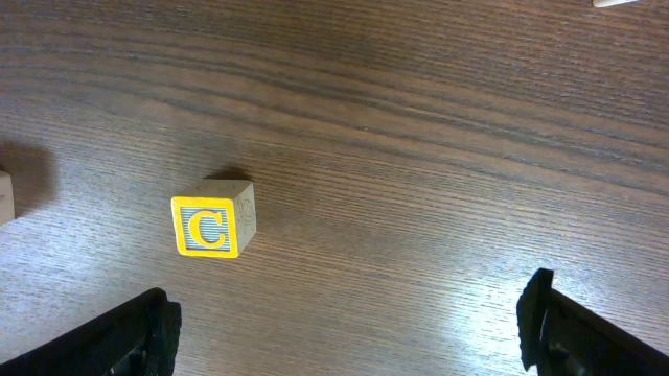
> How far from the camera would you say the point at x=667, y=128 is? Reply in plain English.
The depth of the point at x=667, y=128 is 6.0 inches.
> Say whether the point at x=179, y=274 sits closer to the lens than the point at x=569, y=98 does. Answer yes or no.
No
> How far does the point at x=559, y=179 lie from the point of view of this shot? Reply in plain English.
The distance from the camera to the point at x=559, y=179 comes out to 6.4 inches.
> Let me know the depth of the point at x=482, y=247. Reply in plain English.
The depth of the point at x=482, y=247 is 7.0 inches.
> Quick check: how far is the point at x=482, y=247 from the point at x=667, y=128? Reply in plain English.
The segment joining the point at x=482, y=247 and the point at x=667, y=128 has a length of 3.8 inches.
